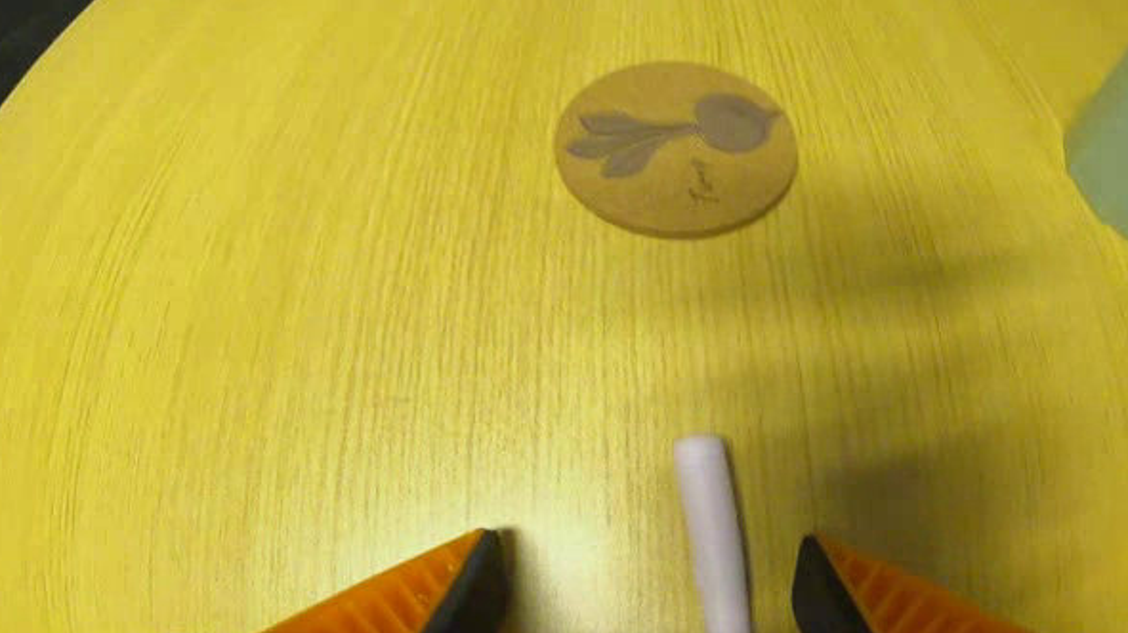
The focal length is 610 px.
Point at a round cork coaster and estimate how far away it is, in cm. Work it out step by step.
Position in the image: (672, 145)
Edge pixels: (552, 149), (796, 149)
Apparent span = 796 − 552 = 244 px
Real span ≈ 8.4 cm
Distance from the camera = focal length × real span ÷ apparent span = 610 × 8.4 ÷ 244 = 21.0 cm
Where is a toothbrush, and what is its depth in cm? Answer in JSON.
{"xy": [707, 489], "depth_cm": 14.5}
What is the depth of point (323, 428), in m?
0.157
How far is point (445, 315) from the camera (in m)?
0.174
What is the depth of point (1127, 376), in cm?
16.0
